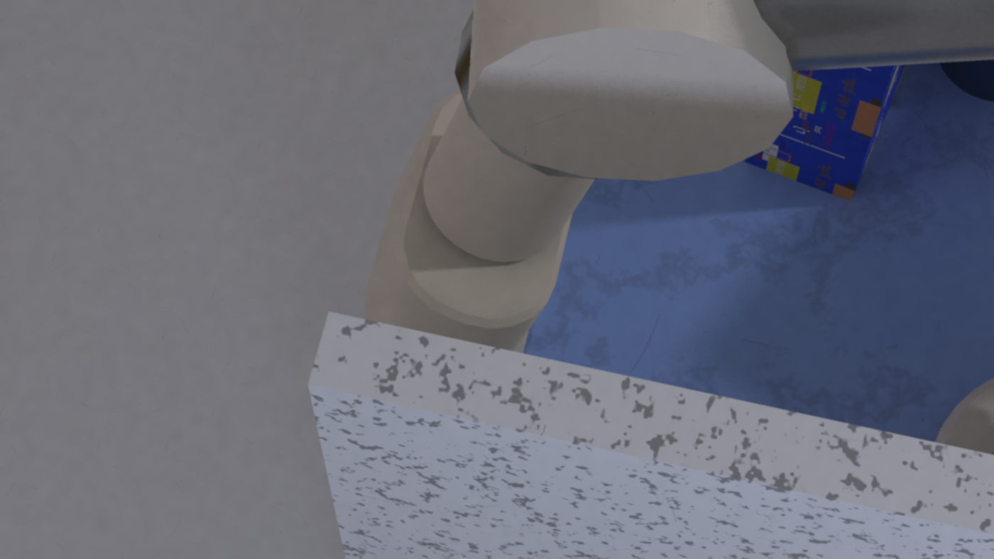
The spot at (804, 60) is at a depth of 0.648 m.
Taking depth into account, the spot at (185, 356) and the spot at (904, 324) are 1.072 m apart.
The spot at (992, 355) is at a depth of 1.082 m.
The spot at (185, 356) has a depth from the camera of 2.051 m.
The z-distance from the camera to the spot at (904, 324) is 1.088 m.
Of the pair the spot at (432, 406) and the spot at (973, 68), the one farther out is the spot at (973, 68).
